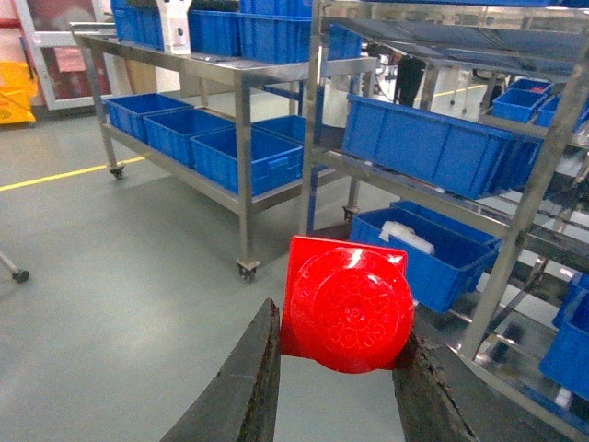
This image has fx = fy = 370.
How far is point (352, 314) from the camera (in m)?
0.078
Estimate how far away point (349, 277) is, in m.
0.082
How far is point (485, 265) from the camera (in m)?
1.253
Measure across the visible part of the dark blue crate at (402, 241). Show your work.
Actual size ≈ 45.9 cm
Opposite edges: (359, 214), (472, 285)
Size in pixels = √((472 - 359)² + (285 - 214)²) = 133 px
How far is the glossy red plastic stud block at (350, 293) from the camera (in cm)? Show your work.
Actual size ≈ 2.9 cm
Opposite edges: (341, 371), (356, 244)
Size in pixels = √((356 - 341)² + (371 - 244)²) = 128 px
Distance from the camera = focal length · actual size / size in pixels = 370 · 2.9 / 128 = 8.4 cm
